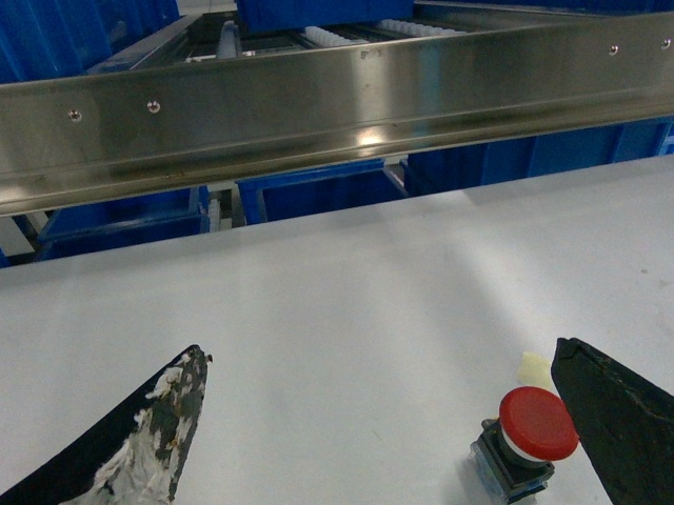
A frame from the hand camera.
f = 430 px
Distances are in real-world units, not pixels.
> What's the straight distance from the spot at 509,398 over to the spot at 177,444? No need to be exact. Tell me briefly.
The distance is about 18 cm.
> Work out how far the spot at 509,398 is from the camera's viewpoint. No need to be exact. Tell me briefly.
Looks like 22 cm.
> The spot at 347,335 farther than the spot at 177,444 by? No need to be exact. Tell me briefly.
My estimate is 26 cm.
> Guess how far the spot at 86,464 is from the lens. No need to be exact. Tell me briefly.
Estimated at 6 cm.
